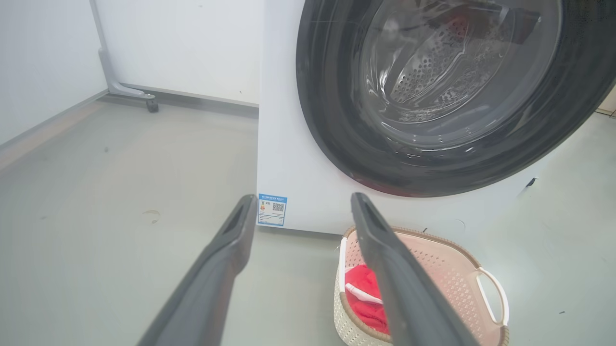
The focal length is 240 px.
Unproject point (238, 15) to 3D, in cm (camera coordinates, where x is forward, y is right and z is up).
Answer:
(86.6, -26.8, 64.7)

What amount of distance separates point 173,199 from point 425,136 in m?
0.659

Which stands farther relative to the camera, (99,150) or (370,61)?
(99,150)

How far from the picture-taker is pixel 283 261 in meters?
0.568

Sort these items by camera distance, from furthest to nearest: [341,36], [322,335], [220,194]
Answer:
[220,194] > [322,335] > [341,36]

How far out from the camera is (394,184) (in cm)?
45.1

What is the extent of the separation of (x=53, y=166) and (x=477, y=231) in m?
1.248

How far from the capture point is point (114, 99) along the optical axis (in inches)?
42.42

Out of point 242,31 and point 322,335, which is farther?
point 242,31

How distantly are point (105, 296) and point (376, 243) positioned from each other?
1.935ft

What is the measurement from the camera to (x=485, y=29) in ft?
1.118

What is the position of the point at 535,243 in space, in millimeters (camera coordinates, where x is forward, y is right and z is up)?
(770, 776, -200)

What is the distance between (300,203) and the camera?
0.552 metres

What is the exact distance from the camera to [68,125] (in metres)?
0.864

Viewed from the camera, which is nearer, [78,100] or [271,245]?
[271,245]

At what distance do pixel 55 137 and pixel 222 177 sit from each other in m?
0.646

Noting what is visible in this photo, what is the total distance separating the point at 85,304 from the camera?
16.62 inches

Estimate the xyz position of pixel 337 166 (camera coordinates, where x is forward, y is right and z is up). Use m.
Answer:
(0.443, 0.054, 0.036)

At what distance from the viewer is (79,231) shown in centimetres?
53.3

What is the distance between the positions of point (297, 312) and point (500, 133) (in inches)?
19.54

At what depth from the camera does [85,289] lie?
44.3 cm

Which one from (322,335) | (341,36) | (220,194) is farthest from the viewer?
(220,194)

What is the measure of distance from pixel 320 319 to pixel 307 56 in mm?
488
